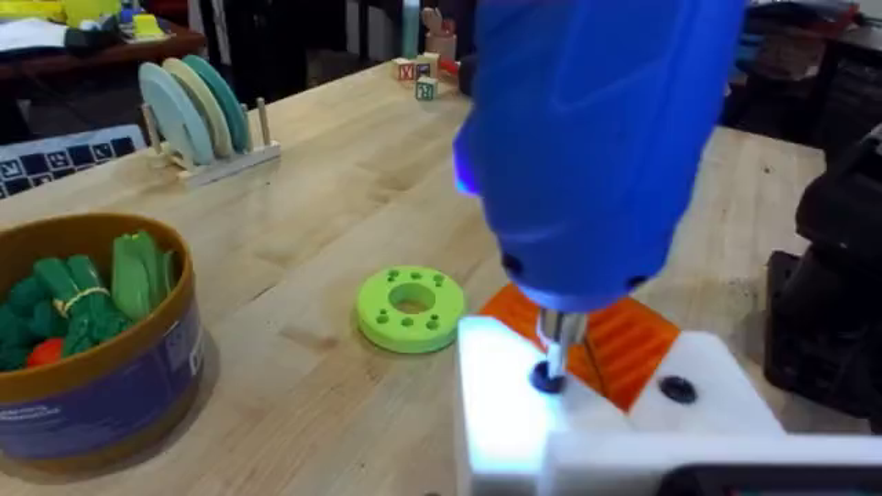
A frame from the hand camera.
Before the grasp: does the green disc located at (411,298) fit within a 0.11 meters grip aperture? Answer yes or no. yes
